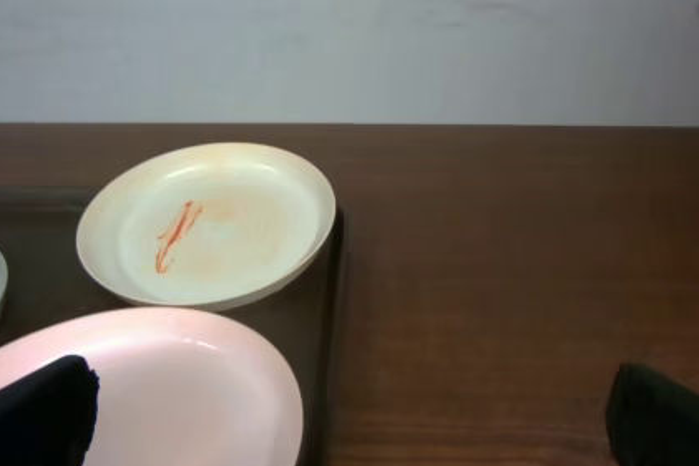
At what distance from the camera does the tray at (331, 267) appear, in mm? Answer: roughly 389 millimetres
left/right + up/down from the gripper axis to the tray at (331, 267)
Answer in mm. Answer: left: 15 millimetres and down: 141 millimetres
